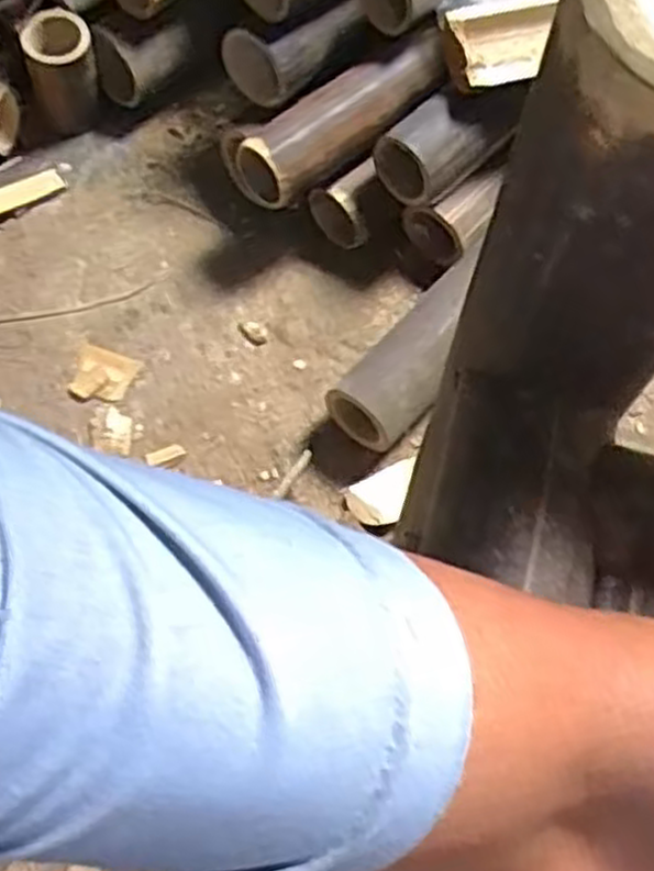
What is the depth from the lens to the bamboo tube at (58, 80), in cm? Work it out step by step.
Opposite edges: (47, 9), (80, 134)
Actual size across the line of sight ~ 11.5 cm
Size in pixels = sqrt((80 - 47)**2 + (134 - 9)**2) = 129 px
Focal length ~ 870 px
Distance from the camera = focal length * actual size / size in pixels = 870 * 11.5 / 129 = 77.6 cm
